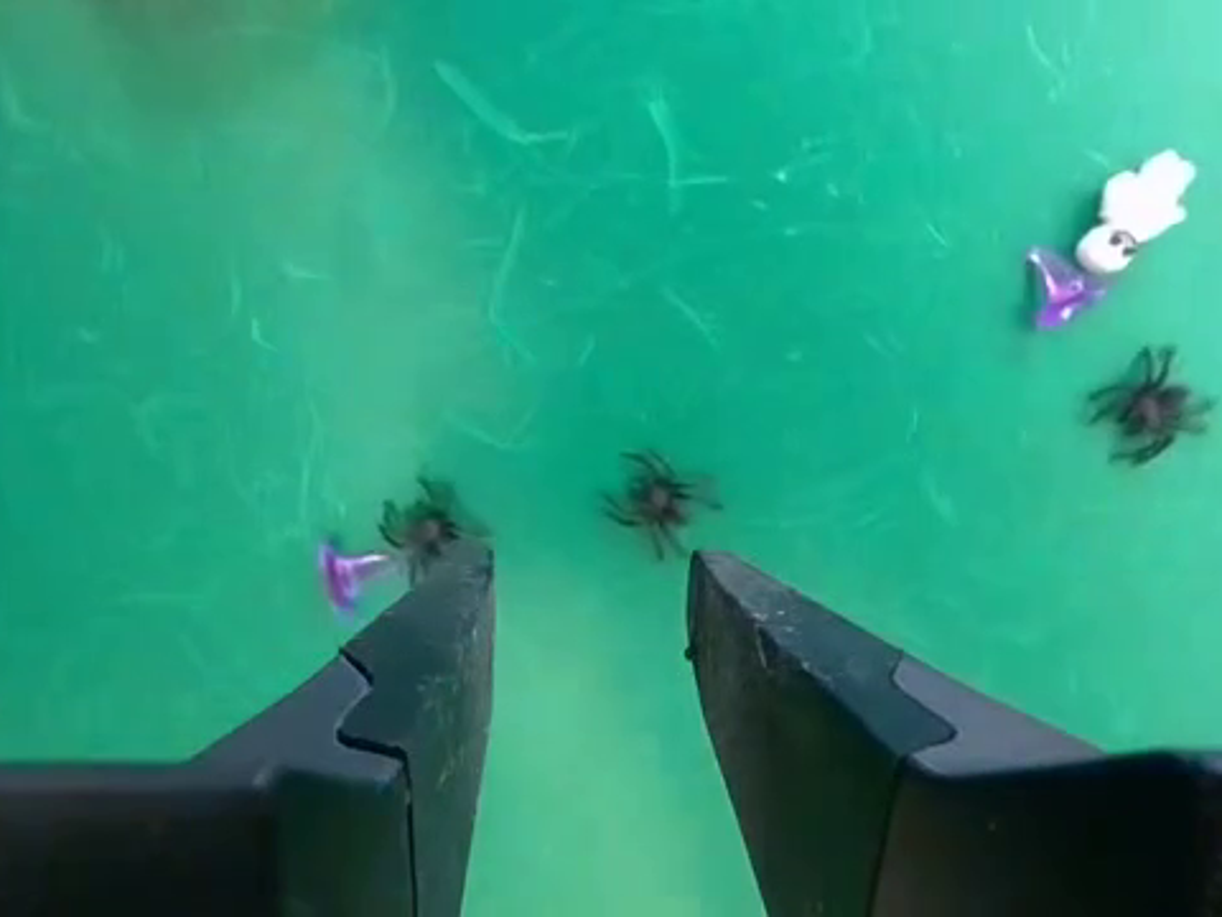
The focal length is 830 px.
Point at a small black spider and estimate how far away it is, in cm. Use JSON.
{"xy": [663, 497], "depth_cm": 24.7}
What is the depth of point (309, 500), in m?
0.25
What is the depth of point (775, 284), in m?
0.24
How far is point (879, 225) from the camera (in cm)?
24.1
